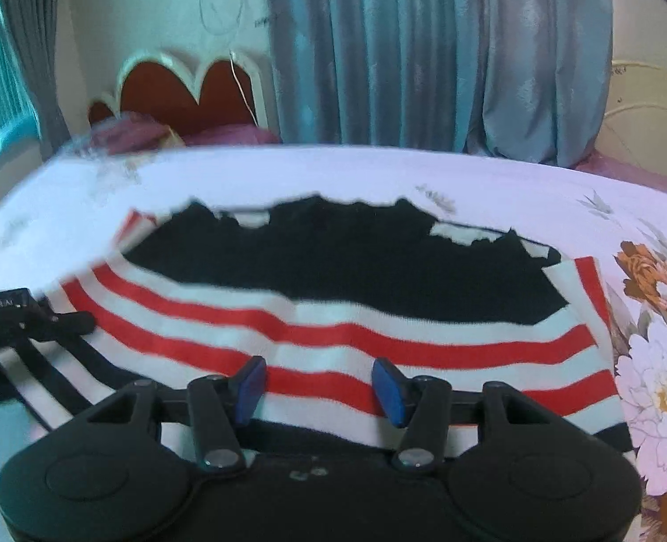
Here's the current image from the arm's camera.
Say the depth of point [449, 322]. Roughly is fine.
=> Close to 8 in.
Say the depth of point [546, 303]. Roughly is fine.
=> Close to 8 in.
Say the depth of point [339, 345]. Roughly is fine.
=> Close to 7 in.
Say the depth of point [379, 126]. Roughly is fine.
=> Close to 53 in.
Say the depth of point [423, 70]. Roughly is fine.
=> Close to 45 in.
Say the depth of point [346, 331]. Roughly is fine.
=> Close to 8 in.
